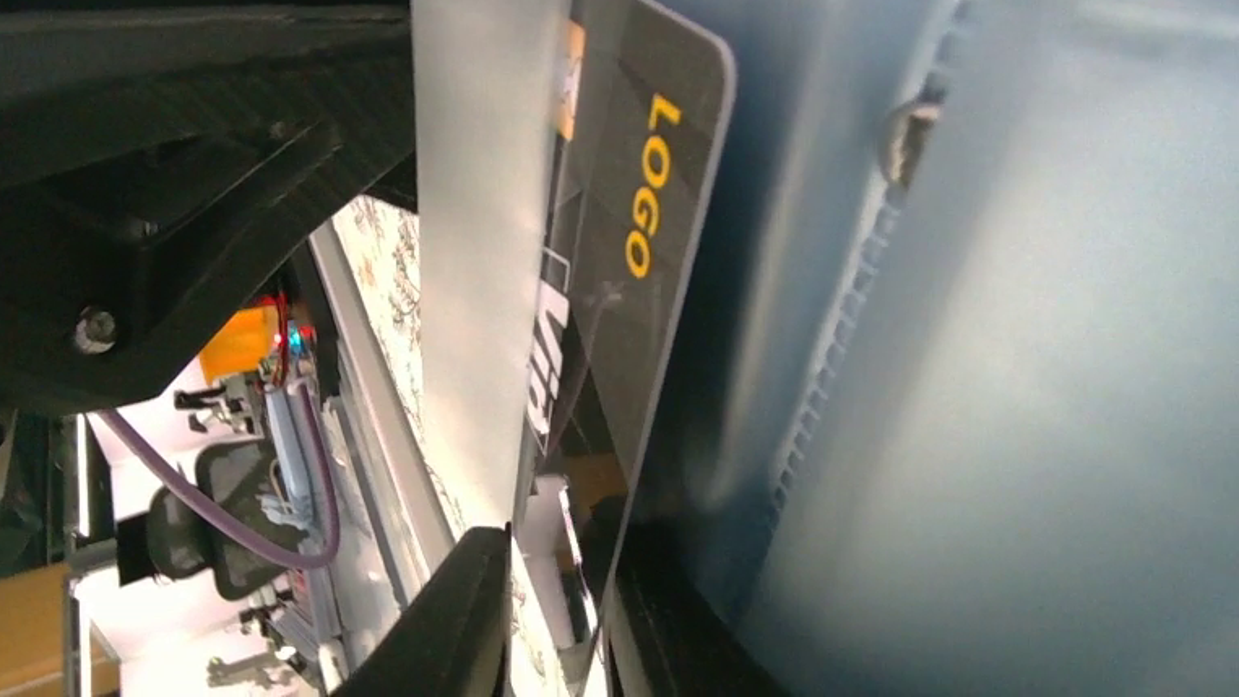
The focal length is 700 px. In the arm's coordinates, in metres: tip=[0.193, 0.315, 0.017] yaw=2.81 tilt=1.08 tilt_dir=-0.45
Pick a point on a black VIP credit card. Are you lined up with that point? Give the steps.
Black VIP credit card: at (648, 78)
Going straight down, the gripper lands at: (567, 561)
Gap right in the image ≈ 0.019 m
Gap up in the image ≈ 0.062 m
Image right, in the arm's axes = (cos(yaw), sin(yaw)) = (cos(2.81), sin(2.81)) = (-0.946, 0.326)
Image up, in the arm's axes = (-sin(yaw), cos(yaw)) = (-0.326, -0.946)
Move = gap right × image right + gap up × image up = 0.019 × (-0.946, 0.326) + 0.062 × (-0.326, -0.946) = (-0.038, -0.052) m
Goal = tip + move = (0.193, 0.315) + (-0.038, -0.052) = (0.155, 0.263) m
Length of the move = √((-0.038)² + (-0.052)²) = 0.064 m
Lined up (within 0.02 m)? 0.064 ≥ 0.02, so no
